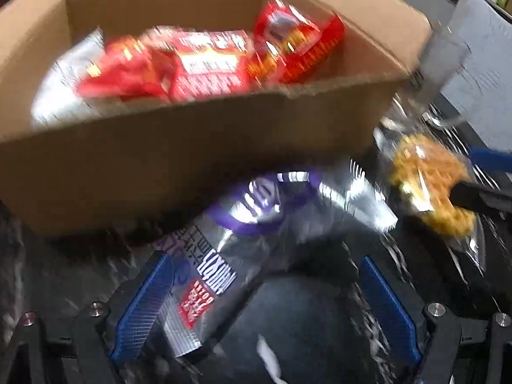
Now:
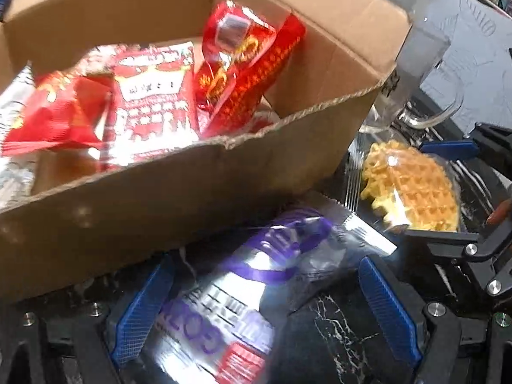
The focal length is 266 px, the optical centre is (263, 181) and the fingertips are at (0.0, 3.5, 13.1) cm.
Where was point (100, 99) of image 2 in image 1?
[162, 68]
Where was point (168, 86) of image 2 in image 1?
[224, 65]
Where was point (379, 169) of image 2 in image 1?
[409, 159]
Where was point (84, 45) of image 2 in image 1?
[143, 24]
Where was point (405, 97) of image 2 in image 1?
[428, 100]
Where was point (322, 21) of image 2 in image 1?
[359, 23]
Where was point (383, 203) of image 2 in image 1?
[411, 189]
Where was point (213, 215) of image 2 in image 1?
[261, 163]
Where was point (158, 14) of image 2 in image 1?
[211, 7]
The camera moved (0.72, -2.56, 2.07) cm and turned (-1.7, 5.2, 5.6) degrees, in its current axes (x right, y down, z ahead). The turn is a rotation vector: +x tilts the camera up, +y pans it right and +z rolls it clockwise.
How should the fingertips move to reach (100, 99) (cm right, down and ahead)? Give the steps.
In image 1: (162, 68)
Lens distortion: large, but it has little effect on this depth
Corrected for the turn = (162, 68) rotated by (1.7, -5.2, -5.6) degrees = (120, 66)
Shift in y = 66 - 99 = -33 px
Pixels from centre = 66 - 181 = -115 px
Depth = (focal length × move down - pixels from centre × move ahead) / shift = (266 × (-2.56) - (-115) × 2.07) / (-33) = (-680.96 - (-238.05)) / (-33) = -442.91 / (-33) = 13.4 cm
Right of the camera ≈ -10.0 cm
Down from the camera ≈ -5.0 cm
Offset = (right, down, depth) - fingertips = (-10.0, -5.0, 13.4) - (0.0, 3.5, 13.1) = (-10.0, -8.5, 0.3) cm
If I closed now, would that point be between the fingertips? no
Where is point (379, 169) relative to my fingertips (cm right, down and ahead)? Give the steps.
In image 1: (409, 159)
Lens distortion: too large to triangulate
Estimated depth ≈ 16.6 cm
Right of the camera ≈ 7.8 cm
Down from the camera ≈ -0.8 cm
Offset = (right, down, depth) - fingertips = (7.8, -0.8, 16.6) - (0.0, 3.5, 13.1) = (7.8, -4.3, 3.5) cm
If I closed now, would that point be between the fingertips? no
